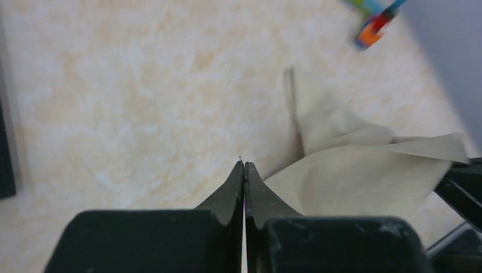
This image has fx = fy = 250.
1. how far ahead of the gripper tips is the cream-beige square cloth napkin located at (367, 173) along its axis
8.1 centimeters
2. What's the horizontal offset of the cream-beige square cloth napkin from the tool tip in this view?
15.3 centimeters right
